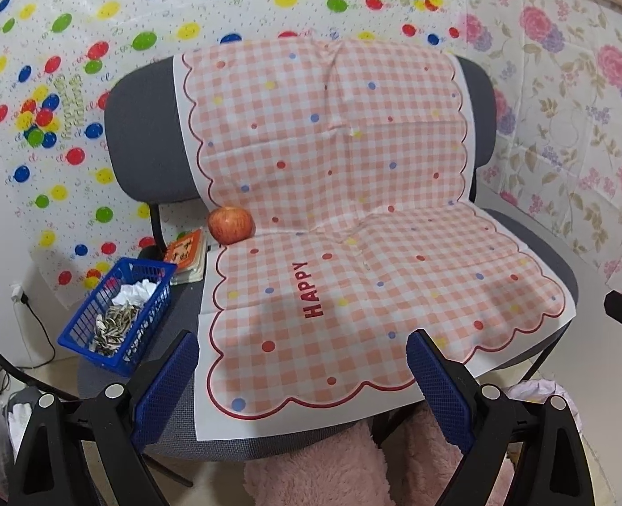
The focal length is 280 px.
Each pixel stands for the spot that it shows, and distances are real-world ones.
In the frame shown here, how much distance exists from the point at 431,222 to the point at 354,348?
34.3 centimetres

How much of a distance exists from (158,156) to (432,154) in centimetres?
52.8

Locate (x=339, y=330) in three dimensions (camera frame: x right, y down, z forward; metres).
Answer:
(0.033, 0.088, 0.307)

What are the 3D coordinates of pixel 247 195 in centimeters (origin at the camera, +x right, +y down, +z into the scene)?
(-11.5, -10.5, 48.7)

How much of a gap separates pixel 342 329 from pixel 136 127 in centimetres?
46.6

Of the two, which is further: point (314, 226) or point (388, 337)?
point (314, 226)

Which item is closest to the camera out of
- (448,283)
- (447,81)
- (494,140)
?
(448,283)

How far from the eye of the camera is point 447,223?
51.1 cm

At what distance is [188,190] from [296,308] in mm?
292

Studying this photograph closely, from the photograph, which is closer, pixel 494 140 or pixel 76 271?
pixel 494 140

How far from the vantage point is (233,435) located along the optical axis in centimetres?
21.9

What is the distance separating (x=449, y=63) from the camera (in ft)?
1.427

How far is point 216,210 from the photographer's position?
1.530 feet

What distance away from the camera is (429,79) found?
44.2 centimetres

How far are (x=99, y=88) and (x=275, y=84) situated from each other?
381mm

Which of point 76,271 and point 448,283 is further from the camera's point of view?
point 76,271

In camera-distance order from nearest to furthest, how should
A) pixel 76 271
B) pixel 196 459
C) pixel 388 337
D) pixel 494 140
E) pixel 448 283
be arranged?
pixel 196 459, pixel 388 337, pixel 448 283, pixel 494 140, pixel 76 271

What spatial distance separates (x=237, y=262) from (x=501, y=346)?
0.411 m

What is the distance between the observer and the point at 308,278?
385 millimetres

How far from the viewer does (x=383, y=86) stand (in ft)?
1.417

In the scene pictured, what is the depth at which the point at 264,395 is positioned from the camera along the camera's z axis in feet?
0.826

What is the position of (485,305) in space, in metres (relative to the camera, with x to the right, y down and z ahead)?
(0.246, 0.072, 0.327)

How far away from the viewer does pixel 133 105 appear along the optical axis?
36.2 centimetres
